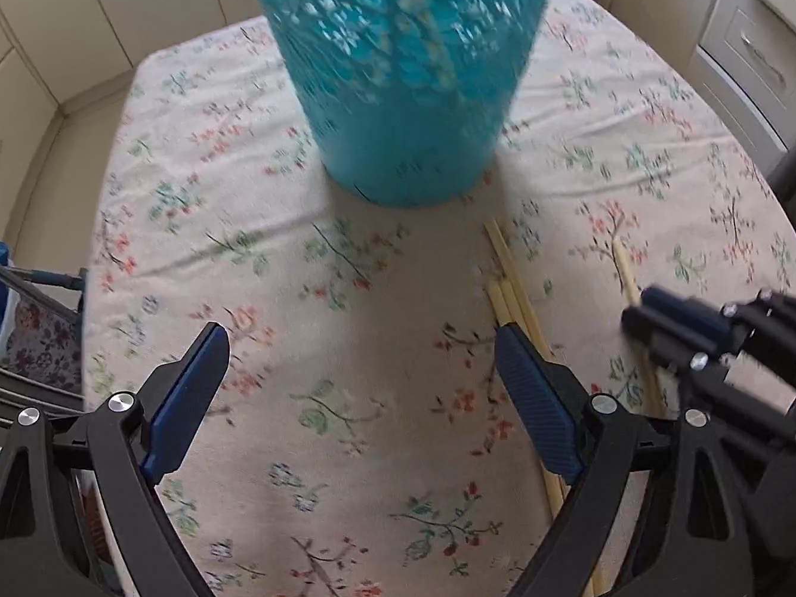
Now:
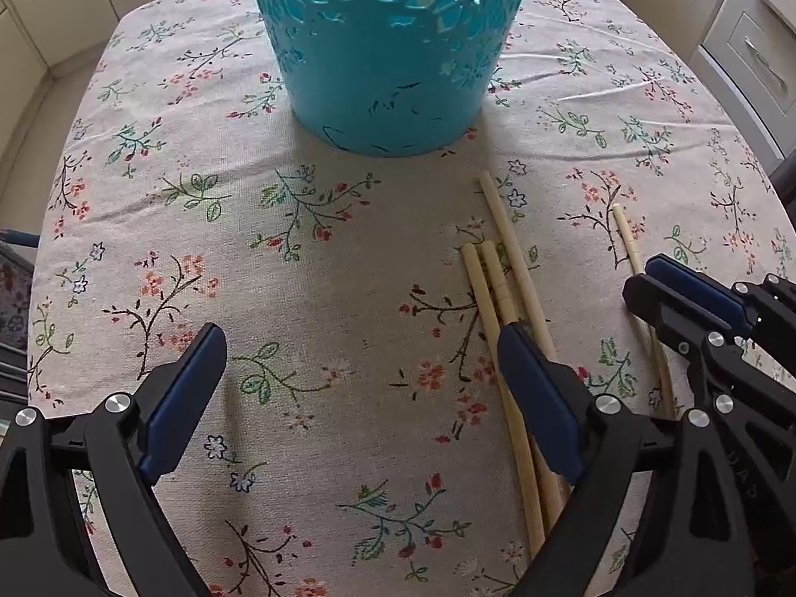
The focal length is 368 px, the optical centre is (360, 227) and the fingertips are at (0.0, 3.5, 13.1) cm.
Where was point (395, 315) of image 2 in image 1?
[431, 351]
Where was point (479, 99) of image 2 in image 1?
[493, 145]
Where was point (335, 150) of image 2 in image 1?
[366, 203]
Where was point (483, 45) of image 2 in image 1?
[496, 107]
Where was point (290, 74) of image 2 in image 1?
[323, 139]
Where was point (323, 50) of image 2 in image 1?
[356, 123]
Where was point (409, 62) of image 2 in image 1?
[433, 132]
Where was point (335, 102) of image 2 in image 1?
[367, 165]
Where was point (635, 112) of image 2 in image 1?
[637, 138]
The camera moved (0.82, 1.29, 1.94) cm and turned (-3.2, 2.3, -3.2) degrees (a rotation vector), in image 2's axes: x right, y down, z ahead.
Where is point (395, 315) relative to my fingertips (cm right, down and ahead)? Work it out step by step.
Same point in image 1: (431, 351)
Lens distortion: too large to triangulate
Estimated depth: about 12.8 cm
Right of the camera = (x - centre x) * depth / focal length = (395 - 360) * 12.8 / 368 = 1.2 cm
Down from the camera = (y - centre y) * depth / focal length = (315 - 227) * 12.8 / 368 = 3.1 cm
From the fingertips = (right, down, depth) - fingertips = (1.2, 3.1, 12.8) - (0.0, 3.5, 13.1) = (1.2, -0.4, -0.3) cm
Between the fingers? yes
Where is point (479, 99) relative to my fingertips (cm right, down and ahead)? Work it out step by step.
Same point in image 1: (493, 145)
Lens distortion: too large to triangulate
Estimated depth: about 15.3 cm
Right of the camera: about 5.4 cm
Down from the camera: about -5.8 cm
From the fingertips = (right, down, depth) - fingertips = (5.4, -5.8, 15.3) - (0.0, 3.5, 13.1) = (5.4, -9.3, 2.2) cm
Between the fingers? no
